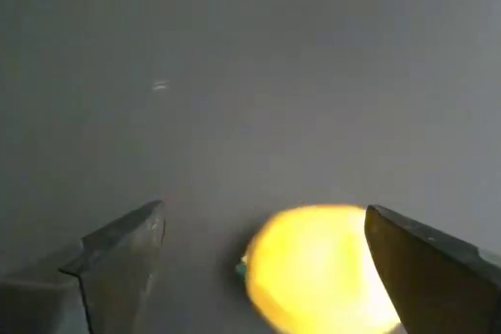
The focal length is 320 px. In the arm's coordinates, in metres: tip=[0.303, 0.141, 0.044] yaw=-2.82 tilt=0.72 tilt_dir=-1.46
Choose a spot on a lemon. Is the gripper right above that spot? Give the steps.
Lemon: at (317, 293)
Spot straight below the gripper: (240, 233)
Gap right in the picture ≈ 0.026 m
Gap up in the picture ≈ -0.027 m
Picture right, in the arm's axes = (cos(yaw), sin(yaw)) = (cos(-2.82), sin(-2.82)) = (-0.949, -0.316)
Picture up, in the arm's axes = (-sin(yaw), cos(yaw)) = (0.316, -0.949)
Move = gap right × picture right + gap up × picture up = 0.026 × (-0.949, -0.316) + (-0.027) × (0.316, -0.949) = (-0.033, 0.017) m
New position = tip + move = (0.303, 0.141) + (-0.033, 0.017) = (0.270, 0.158) m
Length of the move = √((-0.033)² + 0.017²) = 0.037 m
Lined up (within 0.02 m)? 0.037 ≥ 0.02, so no
